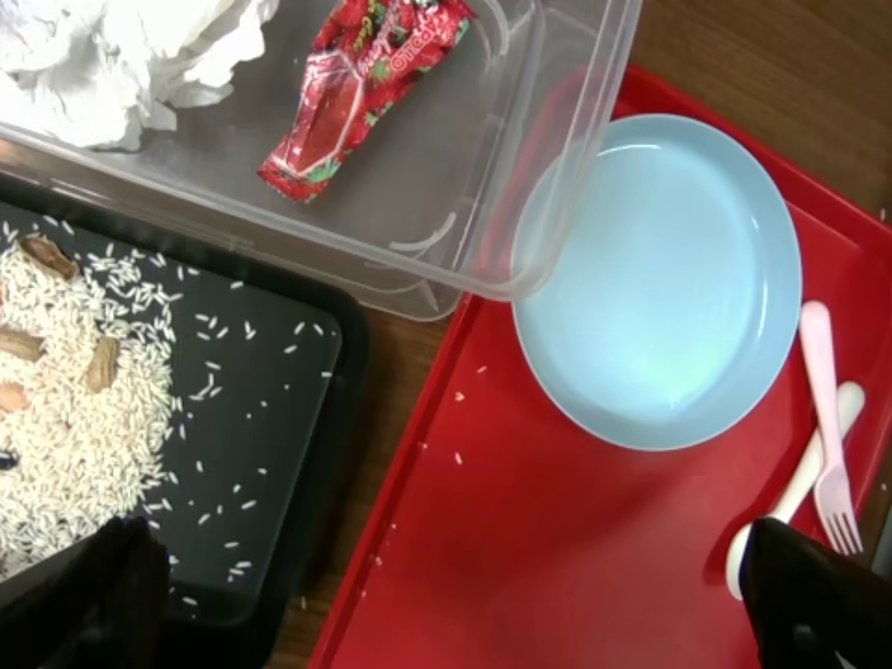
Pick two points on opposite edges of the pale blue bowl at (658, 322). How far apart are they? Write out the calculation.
Real size ≈ 18.4 cm
Opposite edges: (596, 436), (745, 151)
Apparent size = √((745 − 596)² + (436 − 151)²) = 322 px
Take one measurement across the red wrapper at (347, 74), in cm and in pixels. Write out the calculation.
Real size ≈ 4.3 cm
Opposite edges: (314, 45), (386, 110)
Apparent size = √((386 − 314)² + (110 − 45)²) = 97 px
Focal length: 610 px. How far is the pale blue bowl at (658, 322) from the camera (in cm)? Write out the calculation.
Depth = focal length × real size / apparent size = 610 × 18.4 / 322 = 34.9 cm
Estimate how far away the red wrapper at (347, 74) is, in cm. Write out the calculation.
Depth = focal length × real size / apparent size = 610 × 4.3 / 97 = 27.0 cm
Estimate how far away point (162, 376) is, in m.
0.28
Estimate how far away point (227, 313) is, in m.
0.29
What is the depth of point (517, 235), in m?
0.26
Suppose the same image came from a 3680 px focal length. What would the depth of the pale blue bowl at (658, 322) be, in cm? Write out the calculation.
Depth = focal length × real size / apparent size = 3680 × 18.4 / 322 = 210.3 cm
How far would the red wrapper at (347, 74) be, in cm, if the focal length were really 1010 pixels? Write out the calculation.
Depth = focal length × real size / apparent size = 1010 × 4.3 / 97 = 44.8 cm
